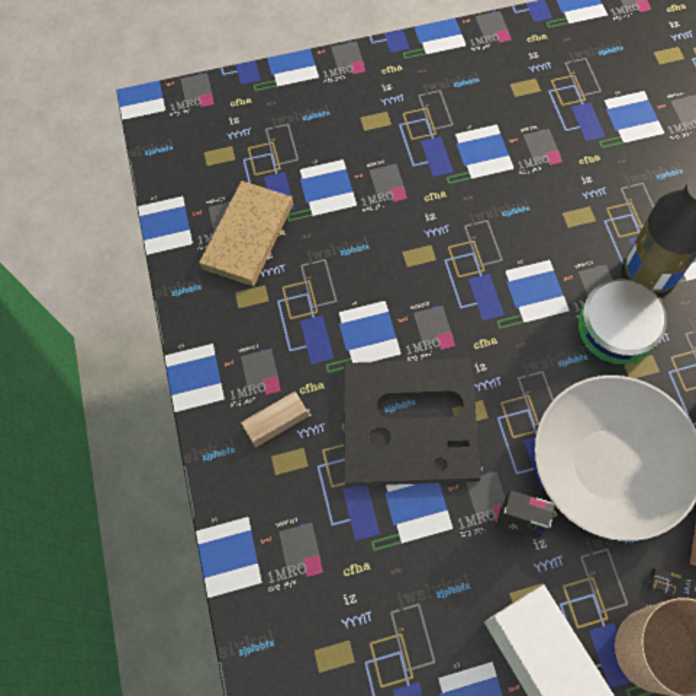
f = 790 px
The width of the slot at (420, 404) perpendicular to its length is 3 cm.
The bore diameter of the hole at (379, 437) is 2 cm.
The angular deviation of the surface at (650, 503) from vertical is 58°.
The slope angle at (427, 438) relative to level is 0°.
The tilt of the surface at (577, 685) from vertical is 90°.
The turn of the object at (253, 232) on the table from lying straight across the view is 69°.
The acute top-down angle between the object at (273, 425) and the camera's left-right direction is 31°.
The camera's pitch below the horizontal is 68°.
